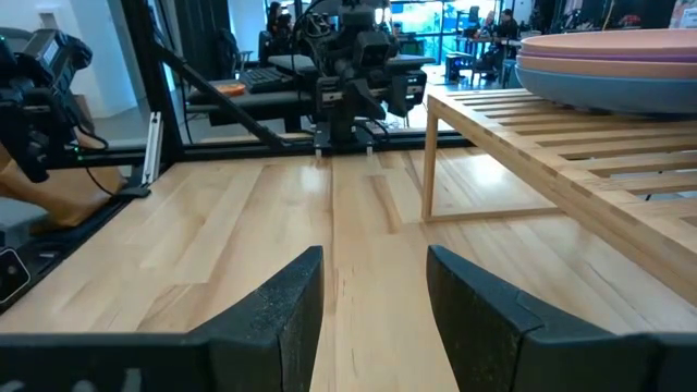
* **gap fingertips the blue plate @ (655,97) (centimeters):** 27.0
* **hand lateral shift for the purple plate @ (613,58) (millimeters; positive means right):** 183
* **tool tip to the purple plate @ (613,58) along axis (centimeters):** 17.6
